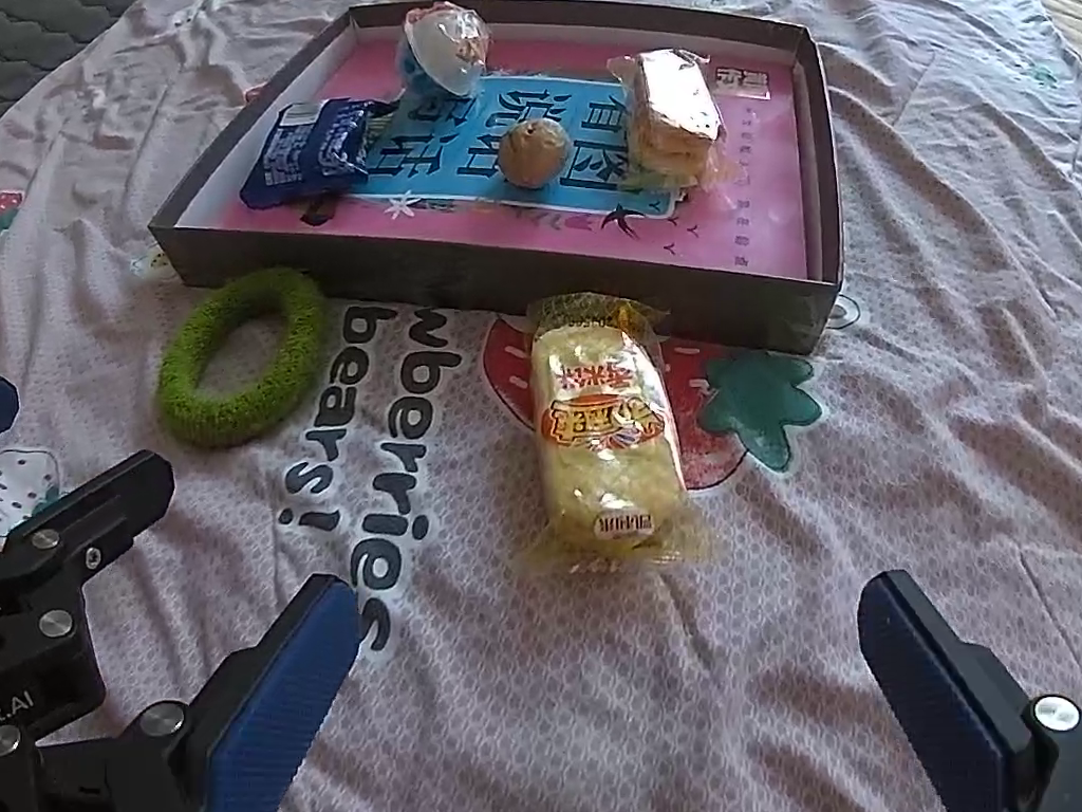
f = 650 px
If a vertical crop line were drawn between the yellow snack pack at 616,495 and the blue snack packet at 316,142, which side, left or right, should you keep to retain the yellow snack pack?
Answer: right
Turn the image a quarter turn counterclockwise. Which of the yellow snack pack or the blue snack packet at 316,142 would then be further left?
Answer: the blue snack packet
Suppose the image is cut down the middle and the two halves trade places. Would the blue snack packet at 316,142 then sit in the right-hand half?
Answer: yes
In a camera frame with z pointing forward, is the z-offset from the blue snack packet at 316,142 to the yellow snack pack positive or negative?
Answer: negative
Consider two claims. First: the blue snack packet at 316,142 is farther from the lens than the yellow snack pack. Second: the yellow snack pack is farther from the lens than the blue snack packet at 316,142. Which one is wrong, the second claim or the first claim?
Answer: the second claim
